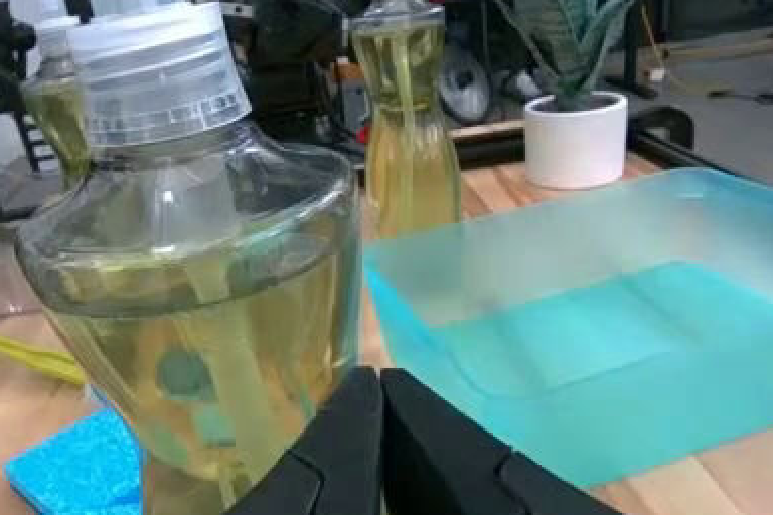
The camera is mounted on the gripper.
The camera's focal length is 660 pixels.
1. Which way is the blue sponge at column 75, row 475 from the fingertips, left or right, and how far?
left by 141 mm
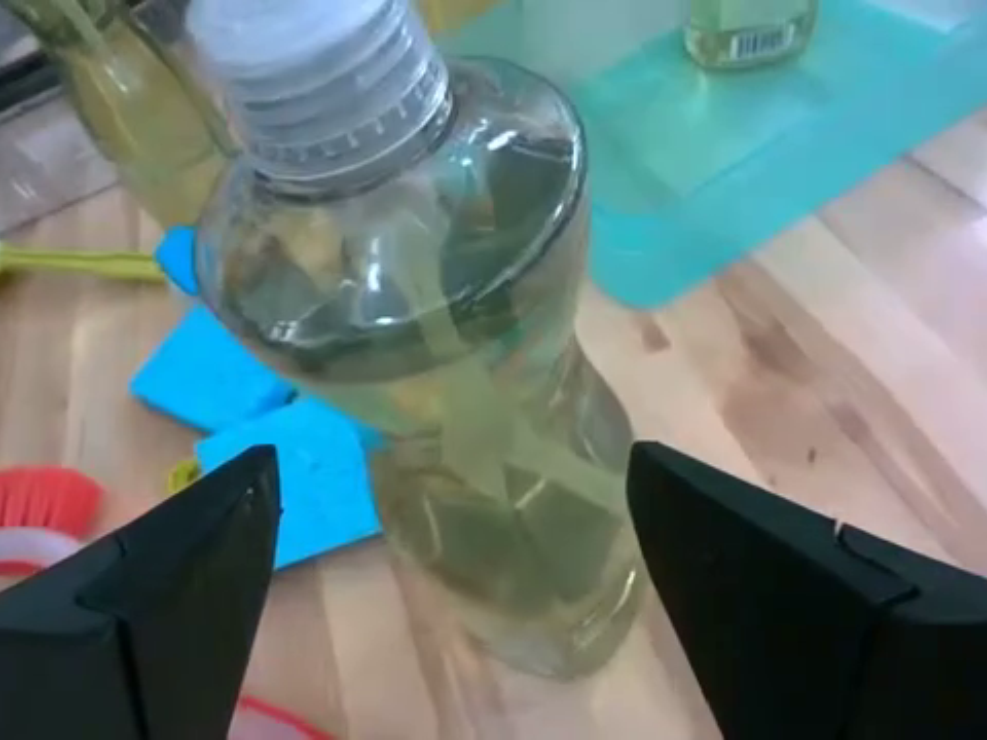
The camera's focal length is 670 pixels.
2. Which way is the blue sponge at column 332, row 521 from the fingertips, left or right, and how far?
left by 42 mm
